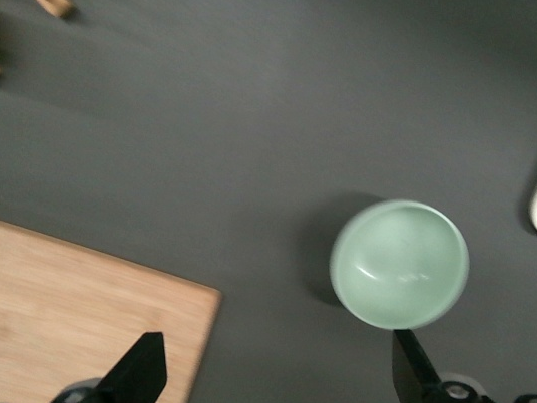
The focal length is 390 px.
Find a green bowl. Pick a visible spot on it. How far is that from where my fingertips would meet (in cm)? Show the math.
Where the fingertips would meet: at (280, 355), depth ~ 16.4 cm
Green bowl: at (400, 254), depth ~ 43.5 cm
Ahead = object depth - fingertip depth = 43.5 - 16.4 = 27.1 cm
Right of the fingertips ~ 11.8 cm
Down from the fingertips ~ -1.1 cm
Straight-line distance = sqrt(ahead**2 + right**2 + down**2) = sqrt(27.1**2 + 11.8**2 + (-1.1)**2) = 29.6 cm
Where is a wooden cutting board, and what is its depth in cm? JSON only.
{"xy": [66, 309], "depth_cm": 42.8}
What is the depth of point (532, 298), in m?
0.465
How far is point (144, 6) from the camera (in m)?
0.381
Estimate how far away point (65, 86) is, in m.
0.393
